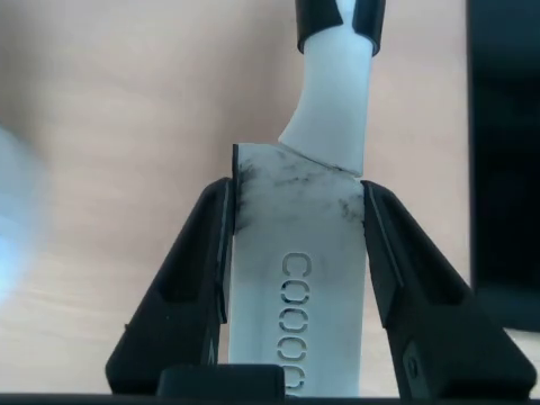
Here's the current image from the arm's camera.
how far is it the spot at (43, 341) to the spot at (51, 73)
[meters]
~0.241 meters
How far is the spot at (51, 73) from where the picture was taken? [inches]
~13.6 inches
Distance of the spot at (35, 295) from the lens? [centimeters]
~27.4 centimeters
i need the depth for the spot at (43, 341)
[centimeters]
~26.3 centimeters
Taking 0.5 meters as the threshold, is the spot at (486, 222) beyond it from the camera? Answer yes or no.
No
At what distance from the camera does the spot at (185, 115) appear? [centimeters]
~33.5 centimeters
